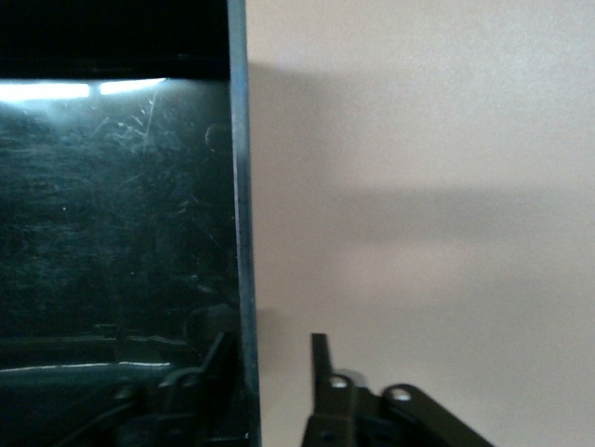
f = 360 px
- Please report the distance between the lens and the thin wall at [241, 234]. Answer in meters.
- About 0.096 m.
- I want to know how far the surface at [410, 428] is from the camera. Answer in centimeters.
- I'd say 9.8 cm.
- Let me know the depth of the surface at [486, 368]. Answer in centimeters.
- It's 21.9 cm away.
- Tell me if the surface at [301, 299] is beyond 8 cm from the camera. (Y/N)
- Y.
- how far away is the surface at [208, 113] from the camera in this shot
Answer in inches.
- Maybe 6.6 in.
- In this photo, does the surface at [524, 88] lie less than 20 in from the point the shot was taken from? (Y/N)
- Y.
